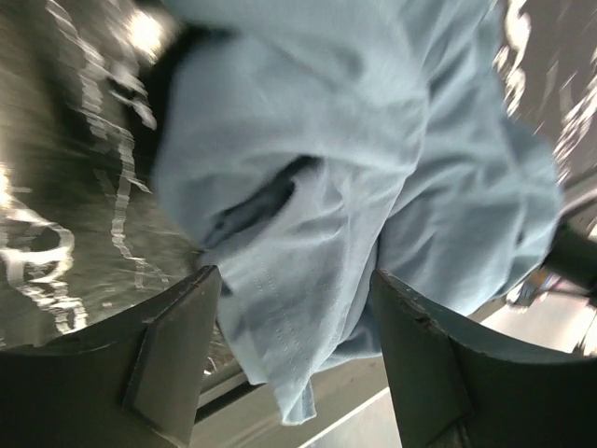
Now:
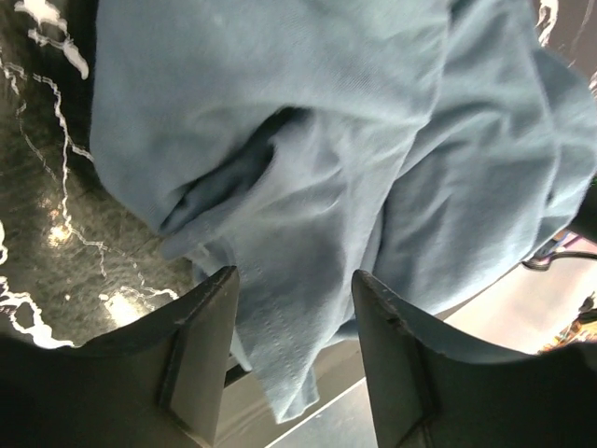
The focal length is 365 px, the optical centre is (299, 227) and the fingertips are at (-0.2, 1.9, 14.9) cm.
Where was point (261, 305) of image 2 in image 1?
[273, 315]
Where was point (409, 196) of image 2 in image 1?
[400, 232]
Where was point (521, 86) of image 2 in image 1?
[491, 145]
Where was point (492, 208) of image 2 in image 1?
[470, 245]
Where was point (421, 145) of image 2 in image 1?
[409, 189]
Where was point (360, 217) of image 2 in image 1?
[358, 248]
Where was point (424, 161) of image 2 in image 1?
[412, 203]
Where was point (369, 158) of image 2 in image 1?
[366, 198]
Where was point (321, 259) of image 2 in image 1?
[324, 278]
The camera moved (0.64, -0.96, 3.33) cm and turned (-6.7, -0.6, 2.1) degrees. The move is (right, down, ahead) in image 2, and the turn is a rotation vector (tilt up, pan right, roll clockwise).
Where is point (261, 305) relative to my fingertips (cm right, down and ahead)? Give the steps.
Match in image 1: (273, 315)
Lens distortion: small
Without the rotation = (273, 315) rotated by (6.7, 0.6, -2.1) degrees = (280, 272)
Disparity in y = 272 − 305 = -33 px
Pixels from centre = 272 − 227 = 45 px
Depth = (focal length × move down − pixels from centre × move ahead) / disparity = (365 × (-0.96) − 45 × 3.33) / (-33) = (-350.4 − 149.85) / (-33) = -500.25 / (-33) = 15.2 cm
Right of the camera = (x − centre x) × depth / focal length = (261 − 299) × 15.2 / 365 = -1.6 cm
Down from the camera = (y − centre y) × depth / focal length = (305 − 227) × 15.2 / 365 = 3.2 cm
Offset = (right, down, depth) − fingertips = (-1.6, 3.2, 15.2) − (-0.2, 1.9, 14.9) = (-1.4, 1.3, 0.3) cm
Between the fingers? maybe
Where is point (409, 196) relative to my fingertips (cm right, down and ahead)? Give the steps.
Match in image 1: (400, 232)
Lens distortion: small, but the point shifts too little to triangulate reliably
Depth ≈ 21.4 cm
Right of the camera = (x − centre x) × depth / focal length = (409 − 299) × 21.4 / 365 = 6.4 cm
Down from the camera = (y − centre y) × depth / focal length = (196 − 227) × 21.4 / 365 = -1.8 cm
Offset = (right, down, depth) − fingertips = (6.4, -1.8, 21.4) − (-0.2, 1.9, 14.9) = (6.6, -3.7, 6.5) cm
Between the fingers? no
